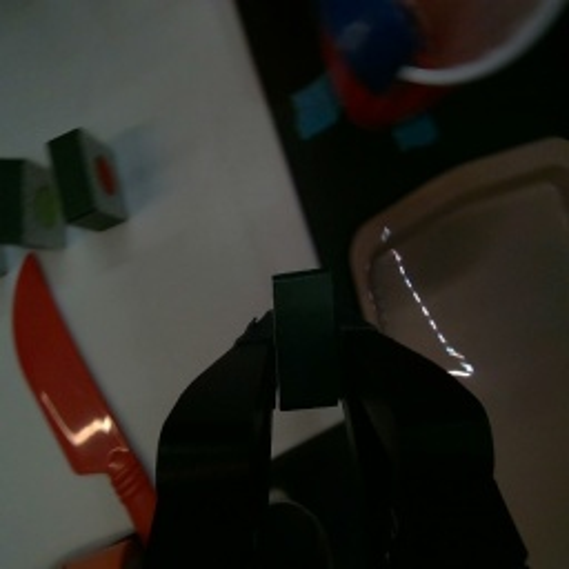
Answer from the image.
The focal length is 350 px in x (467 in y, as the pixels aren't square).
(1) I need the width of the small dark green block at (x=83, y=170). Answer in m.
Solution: About 0.035 m, judging by the image.
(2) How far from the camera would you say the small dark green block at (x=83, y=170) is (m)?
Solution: It's 0.195 m away.
